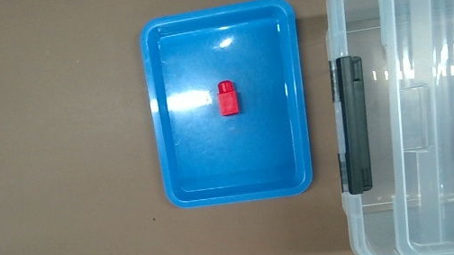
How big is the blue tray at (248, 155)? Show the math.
Physical size ≈ 33.0 cm
Opposite edges: (214, 8), (244, 200)
Size in pixels = √((244 - 214)² + (200 - 8)²) = 194 px
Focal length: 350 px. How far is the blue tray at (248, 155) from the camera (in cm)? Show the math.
Distance from the camera = focal length × physical size / size in pixels = 350 × 33.0 / 194 = 59.5 cm
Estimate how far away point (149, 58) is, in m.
0.602
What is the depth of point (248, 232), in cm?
66.3
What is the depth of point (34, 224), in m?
0.693
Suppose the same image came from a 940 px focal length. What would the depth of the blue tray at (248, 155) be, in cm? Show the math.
Distance from the camera = focal length × physical size / size in pixels = 940 × 33.0 / 194 = 159.9 cm
